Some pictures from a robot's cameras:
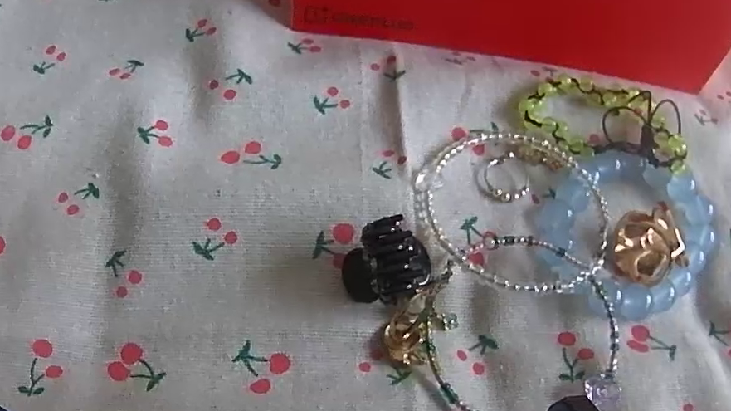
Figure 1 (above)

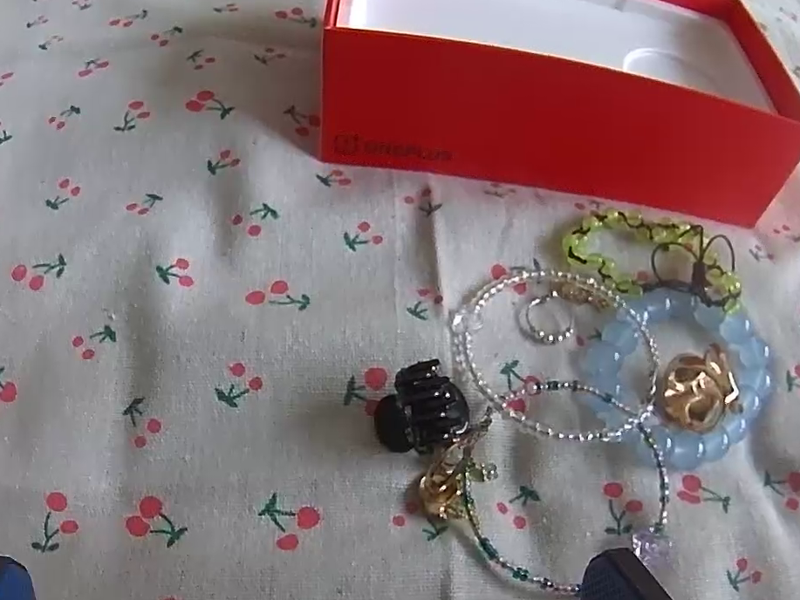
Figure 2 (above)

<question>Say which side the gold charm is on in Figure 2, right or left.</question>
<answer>right</answer>
